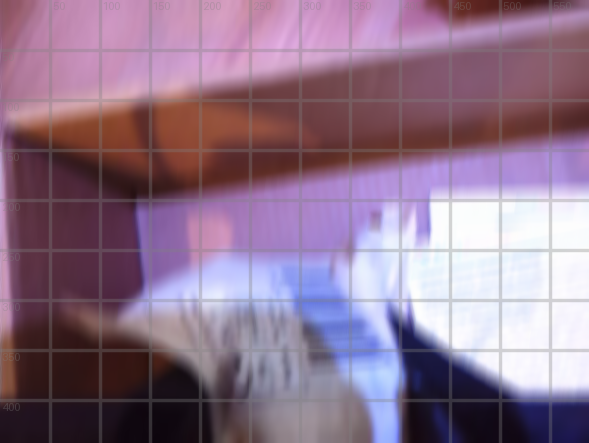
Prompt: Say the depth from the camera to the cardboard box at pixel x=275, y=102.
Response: 10.8 centimeters.

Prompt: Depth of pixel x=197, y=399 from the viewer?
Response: 8.1 centimeters.

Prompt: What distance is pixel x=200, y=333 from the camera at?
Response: 7.8 centimeters.

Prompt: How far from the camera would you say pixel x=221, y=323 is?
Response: 7.8 centimeters.

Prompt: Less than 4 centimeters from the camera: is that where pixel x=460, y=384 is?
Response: No.

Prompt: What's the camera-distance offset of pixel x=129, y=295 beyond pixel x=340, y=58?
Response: 5.6 centimeters.

